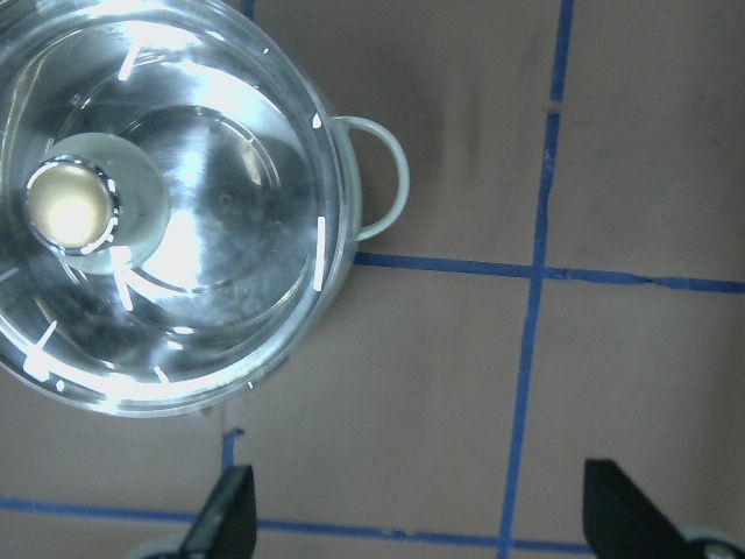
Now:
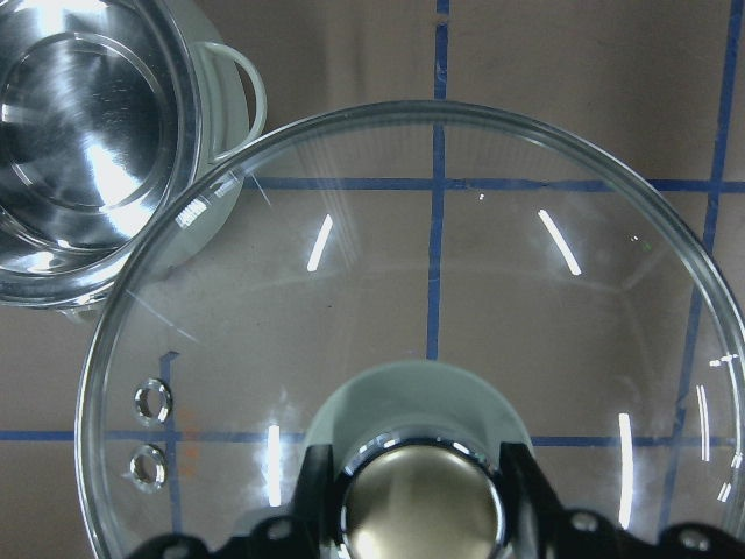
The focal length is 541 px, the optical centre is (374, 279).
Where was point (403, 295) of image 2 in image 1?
[490, 385]
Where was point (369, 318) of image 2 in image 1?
[452, 407]
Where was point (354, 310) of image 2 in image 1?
[437, 398]
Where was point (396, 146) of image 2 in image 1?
[498, 232]
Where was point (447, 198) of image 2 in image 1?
[545, 287]
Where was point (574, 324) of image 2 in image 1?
[669, 428]
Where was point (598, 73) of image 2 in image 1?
[711, 173]
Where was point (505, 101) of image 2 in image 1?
[613, 194]
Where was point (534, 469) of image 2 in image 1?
on the gripper
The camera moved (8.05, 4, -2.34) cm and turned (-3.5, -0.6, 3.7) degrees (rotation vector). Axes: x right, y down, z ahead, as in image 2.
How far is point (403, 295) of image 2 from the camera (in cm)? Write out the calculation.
In image 1: (490, 385)
Lens distortion: small
Corrected for the turn = (490, 385) rotated by (3.5, 0.6, -3.7) degrees = (500, 343)
Disparity in x = 500 − 403 = 97 px
Pixels from centre = 500 − 374 = 126 px
Depth = (focal length × move right − pixels from centre × move ahead) ÷ disparity = (541 × 8.05 − 126 × (-2.34)) ÷ 97 = (4355.05 − (-294.84)) ÷ 97 = 4649.89 ÷ 97 = 47.9 cm
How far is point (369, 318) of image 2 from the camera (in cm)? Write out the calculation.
In image 1: (452, 407)
Lens distortion: small
Corrected for the turn = (452, 407) rotated by (3.5, 0.6, -3.7) degrees = (464, 367)
Disparity in x = 464 − 369 = 95 px
Pixels from centre = 464 − 374 = 90 px
Depth = (focal length × move right − pixels from centre × move ahead) ÷ disparity = (541 × 8.05 − 90 × (-2.34)) ÷ 95 = (4355.05 − (-210.6)) ÷ 95 = 4565.65 ÷ 95 = 48.1 cm
